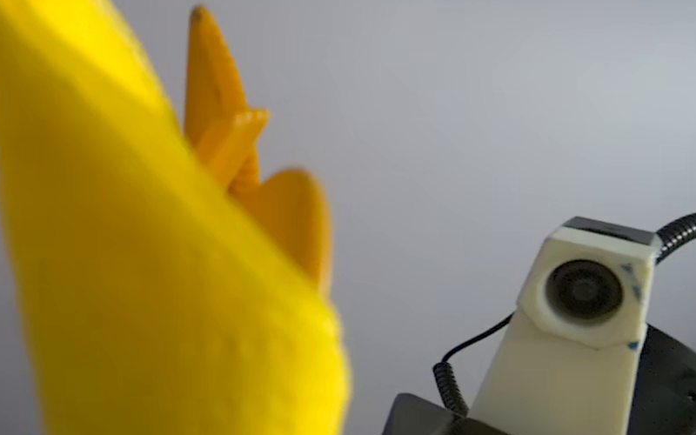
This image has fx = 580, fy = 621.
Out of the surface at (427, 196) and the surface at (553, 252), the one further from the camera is the surface at (427, 196).
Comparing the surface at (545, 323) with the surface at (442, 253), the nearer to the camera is the surface at (545, 323).
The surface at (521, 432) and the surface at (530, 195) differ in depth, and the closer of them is the surface at (521, 432).
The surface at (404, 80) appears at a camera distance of seventy-one centimetres.
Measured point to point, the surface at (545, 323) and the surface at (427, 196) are forty-eight centimetres apart.
